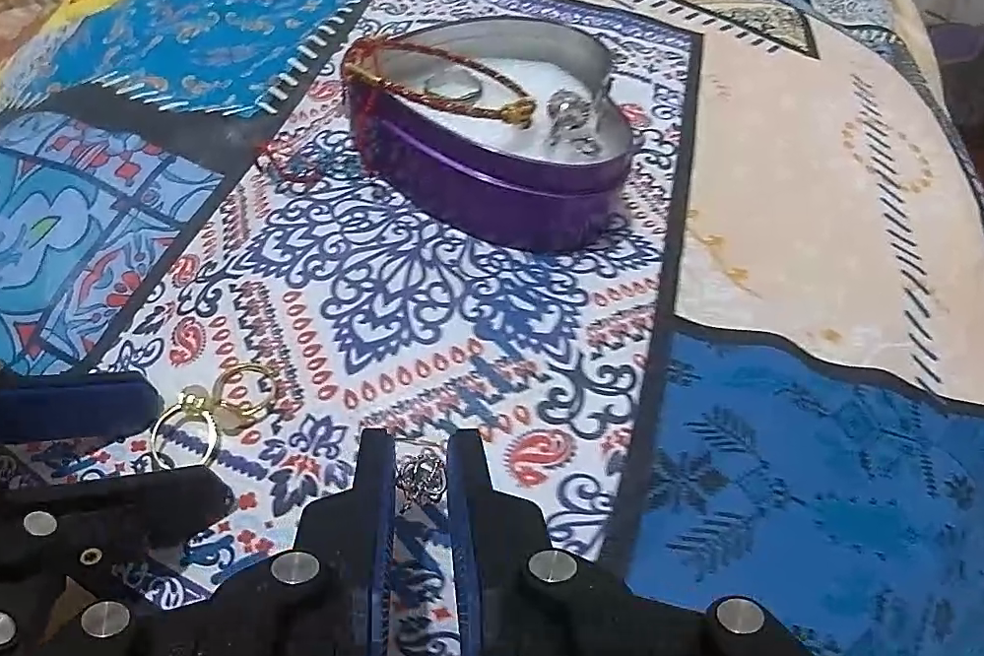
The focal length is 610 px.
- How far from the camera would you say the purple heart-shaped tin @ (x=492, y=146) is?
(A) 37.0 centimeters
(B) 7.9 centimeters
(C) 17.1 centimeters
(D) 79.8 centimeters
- C
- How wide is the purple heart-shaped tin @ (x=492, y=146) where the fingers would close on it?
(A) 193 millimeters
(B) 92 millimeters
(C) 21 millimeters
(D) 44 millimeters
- B
